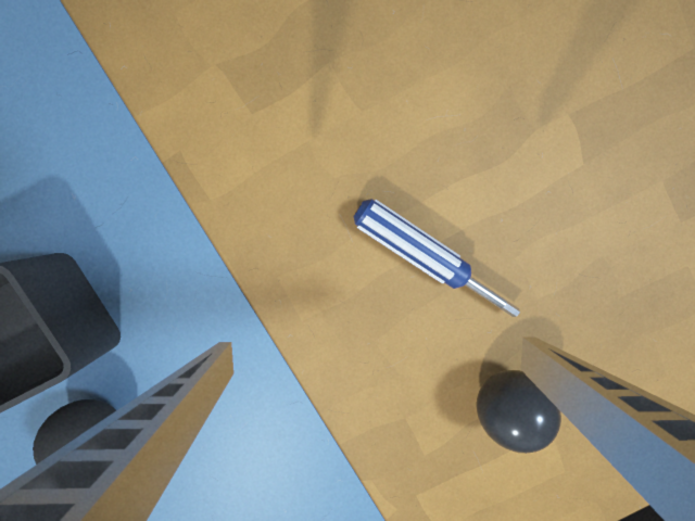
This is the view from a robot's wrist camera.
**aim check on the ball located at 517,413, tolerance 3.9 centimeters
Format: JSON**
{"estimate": false}

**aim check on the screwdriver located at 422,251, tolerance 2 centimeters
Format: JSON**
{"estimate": false}

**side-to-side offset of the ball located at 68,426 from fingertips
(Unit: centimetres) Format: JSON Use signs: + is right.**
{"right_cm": -15.1}

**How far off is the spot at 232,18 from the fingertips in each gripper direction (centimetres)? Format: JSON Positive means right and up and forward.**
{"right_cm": -6.9, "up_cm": 14.4, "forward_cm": 9.2}

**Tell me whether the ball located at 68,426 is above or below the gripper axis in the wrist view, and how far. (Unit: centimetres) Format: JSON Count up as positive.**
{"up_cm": -6.1}

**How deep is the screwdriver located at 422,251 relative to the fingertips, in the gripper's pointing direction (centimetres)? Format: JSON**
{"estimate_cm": 7.5}

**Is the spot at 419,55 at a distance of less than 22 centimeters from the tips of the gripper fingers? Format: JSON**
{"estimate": true}

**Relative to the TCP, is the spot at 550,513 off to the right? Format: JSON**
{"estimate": true}

